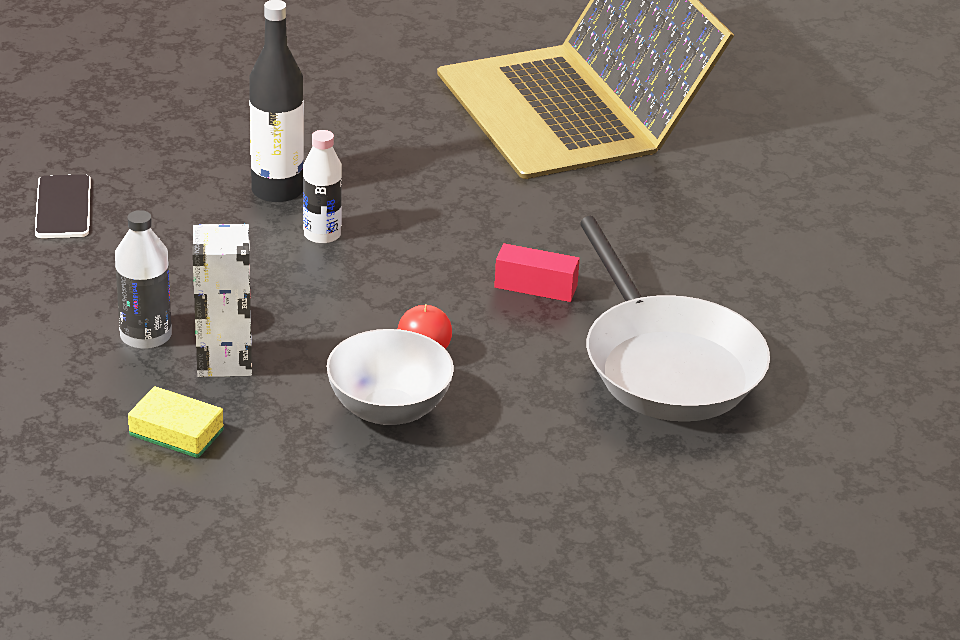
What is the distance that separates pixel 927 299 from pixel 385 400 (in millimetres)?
794

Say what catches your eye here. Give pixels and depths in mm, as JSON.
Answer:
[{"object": "pan", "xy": [672, 349], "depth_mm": 2979}, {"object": "block", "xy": [536, 272], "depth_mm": 3050}]

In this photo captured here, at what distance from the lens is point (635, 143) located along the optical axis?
133.29 inches

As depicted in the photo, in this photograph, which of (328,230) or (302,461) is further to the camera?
(328,230)

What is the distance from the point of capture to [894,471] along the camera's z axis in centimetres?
279.8

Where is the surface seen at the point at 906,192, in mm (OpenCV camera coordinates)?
(637, -190, 3329)

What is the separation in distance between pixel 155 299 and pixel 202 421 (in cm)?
21.7

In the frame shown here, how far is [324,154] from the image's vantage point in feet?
10.11

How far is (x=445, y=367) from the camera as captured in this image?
2.85 metres

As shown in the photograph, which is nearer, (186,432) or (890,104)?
(186,432)

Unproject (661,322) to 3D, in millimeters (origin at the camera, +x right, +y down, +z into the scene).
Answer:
(245, 3, 3009)

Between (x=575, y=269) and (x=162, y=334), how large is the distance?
56.7cm

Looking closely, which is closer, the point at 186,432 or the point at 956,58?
the point at 186,432

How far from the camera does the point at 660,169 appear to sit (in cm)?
335.1

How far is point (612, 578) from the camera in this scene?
2.62m

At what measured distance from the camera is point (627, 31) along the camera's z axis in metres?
3.50

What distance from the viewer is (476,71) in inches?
139.44

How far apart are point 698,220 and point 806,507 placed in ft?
2.09
